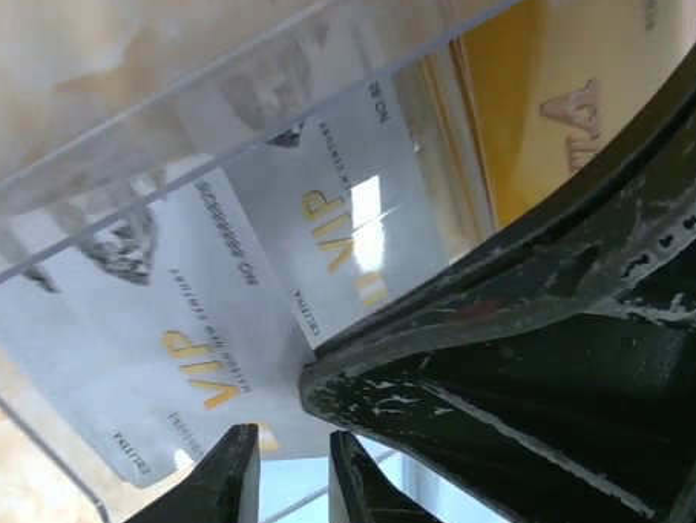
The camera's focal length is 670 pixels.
Q1. How far across, left or right, is the yellow-orange card located at [548, 85] from the jaws in centimeters?
A1. Should be 6.2 centimeters to the right.

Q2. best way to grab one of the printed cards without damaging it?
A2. Grip lightly by the edges, don't bend.

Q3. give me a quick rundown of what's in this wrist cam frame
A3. Silver-white cards with printed lettering lie at an angle, with a clear plastic edge crossing the upper left and a yellow-gold card at the top right. A scuffed dark object with a curved rim fills much of the right side. Two black gripper fingertips show at the bottom.

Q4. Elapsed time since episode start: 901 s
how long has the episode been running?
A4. The episode has been running for 901 s.

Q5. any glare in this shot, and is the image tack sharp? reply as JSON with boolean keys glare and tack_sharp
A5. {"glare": true, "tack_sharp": false}

